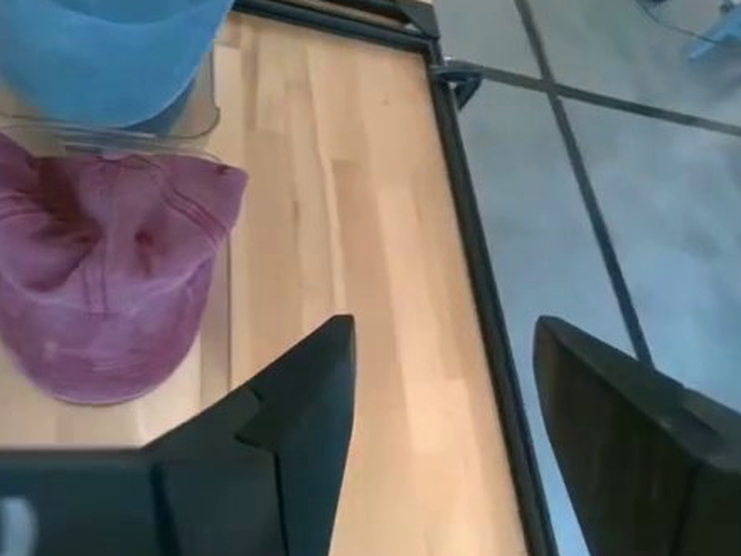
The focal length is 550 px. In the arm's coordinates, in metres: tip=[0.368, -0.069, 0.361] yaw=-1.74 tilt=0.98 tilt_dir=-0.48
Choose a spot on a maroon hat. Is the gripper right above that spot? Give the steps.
Maroon hat: pixel (98, 228)
Spot straight below the gripper: (193, 525)
Error right in the image ≈ -0.098 m
Error up in the image ≈ 0.142 m
Image right, in the arm's axes = (cos(yaw), sin(yaw)) = (cos(-1.74), sin(-1.74)) = (-0.168, -0.986)
Image up, in the arm's axes = (-sin(yaw), cos(yaw)) = (0.986, -0.168)
Move = error right · image right + error up · image up = -0.098 · (-0.168, -0.986) + 0.142 · (0.986, -0.168) = (0.156, 0.073) m
Goal = tip + move = (0.368, -0.069) + (0.156, 0.073) = (0.524, 0.004) m
Length of the move = √(0.156² + 0.073²) = 0.172 m
Lined up (within 0.02 m)? 0.172 ≥ 0.02, so no
